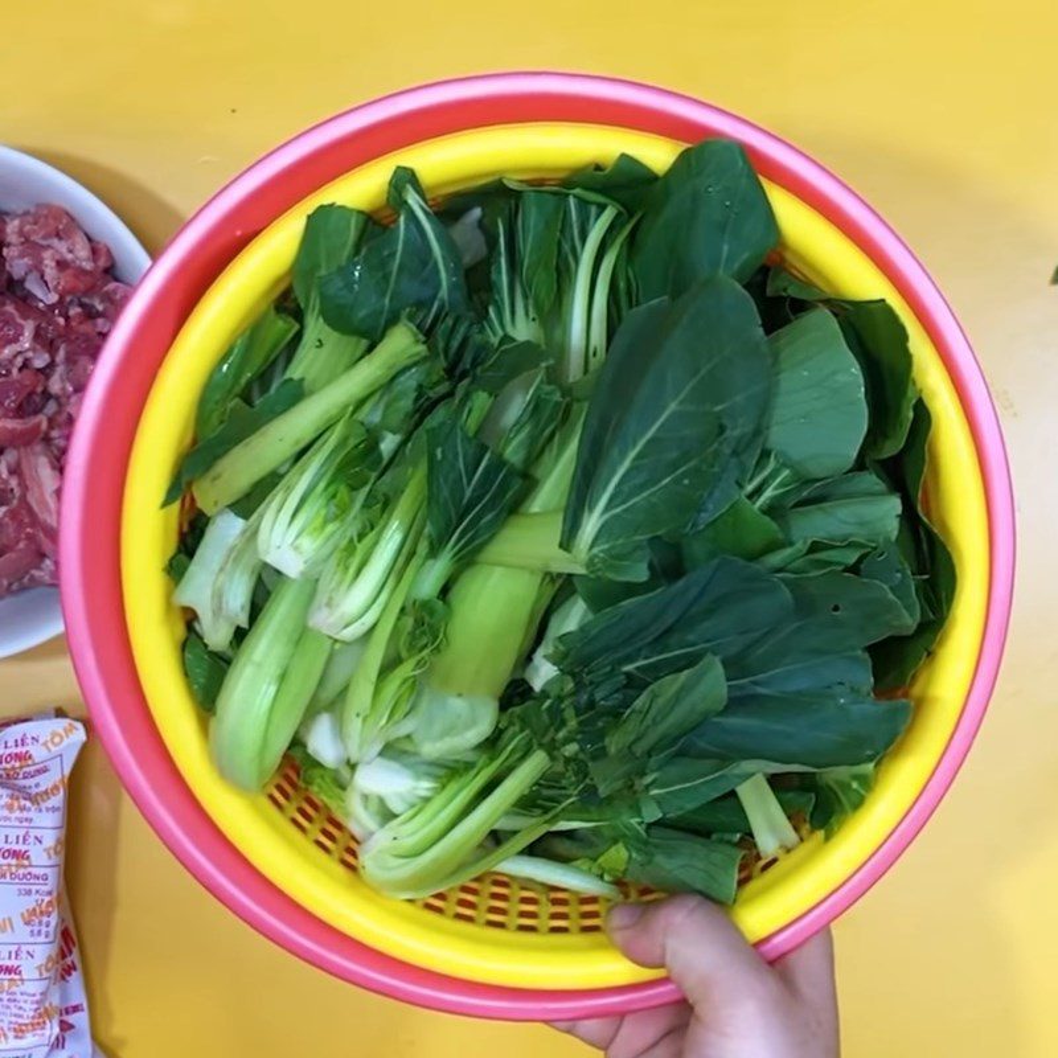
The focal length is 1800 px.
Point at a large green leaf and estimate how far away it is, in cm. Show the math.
Position in the image: (668, 426)
Edge pixels: (594, 571), (737, 286)
Span in the image = sqrt((737 - 594)**2 + (571 - 286)**2) = 319 px
Real span ~ 9.3 cm
Distance = focal length * real span / span in the image = 1800 * 9.3 / 319 = 52.5 cm
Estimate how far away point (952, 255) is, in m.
0.663
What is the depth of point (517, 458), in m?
0.561
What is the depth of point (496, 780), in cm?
57.1
